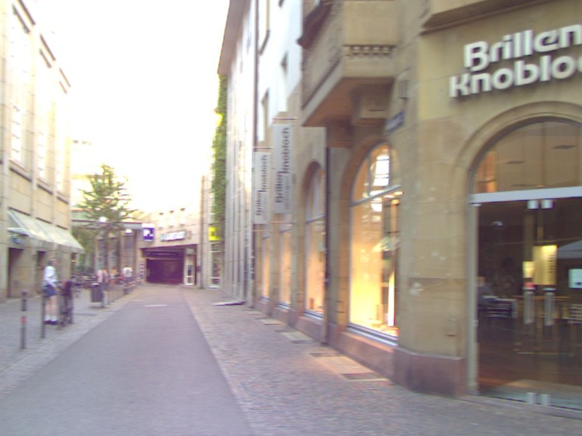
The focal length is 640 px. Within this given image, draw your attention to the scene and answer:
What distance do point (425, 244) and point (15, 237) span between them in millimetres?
24048

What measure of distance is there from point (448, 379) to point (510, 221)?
62.0 feet

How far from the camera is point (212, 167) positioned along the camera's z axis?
37593 mm

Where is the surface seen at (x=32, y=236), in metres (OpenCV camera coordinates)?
(-12.60, 0.82, 29.53)

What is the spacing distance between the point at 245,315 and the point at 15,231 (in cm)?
1620

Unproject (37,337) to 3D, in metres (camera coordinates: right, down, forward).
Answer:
(-5.14, 2.34, 12.24)

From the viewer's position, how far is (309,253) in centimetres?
1572

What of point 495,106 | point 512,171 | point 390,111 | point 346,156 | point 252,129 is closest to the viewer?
point 495,106

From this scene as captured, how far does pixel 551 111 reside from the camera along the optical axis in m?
7.41

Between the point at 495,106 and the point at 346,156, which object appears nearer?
the point at 495,106

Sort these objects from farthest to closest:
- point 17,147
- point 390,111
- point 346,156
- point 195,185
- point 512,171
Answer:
point 195,185, point 17,147, point 512,171, point 346,156, point 390,111

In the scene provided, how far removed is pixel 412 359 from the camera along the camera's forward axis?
26.1ft

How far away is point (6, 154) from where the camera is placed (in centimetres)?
2499

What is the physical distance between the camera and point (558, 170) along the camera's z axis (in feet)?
39.7

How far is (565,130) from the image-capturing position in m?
8.86

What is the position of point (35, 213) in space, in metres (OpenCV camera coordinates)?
(-12.99, -0.25, 31.00)

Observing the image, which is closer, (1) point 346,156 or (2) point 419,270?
(2) point 419,270

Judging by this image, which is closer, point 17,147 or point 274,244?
point 274,244

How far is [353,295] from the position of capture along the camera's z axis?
11.9 meters

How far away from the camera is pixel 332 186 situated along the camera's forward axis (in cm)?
1215

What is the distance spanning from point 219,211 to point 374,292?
26246 millimetres

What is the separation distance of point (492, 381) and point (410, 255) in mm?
1936

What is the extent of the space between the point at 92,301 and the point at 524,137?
64.4 ft
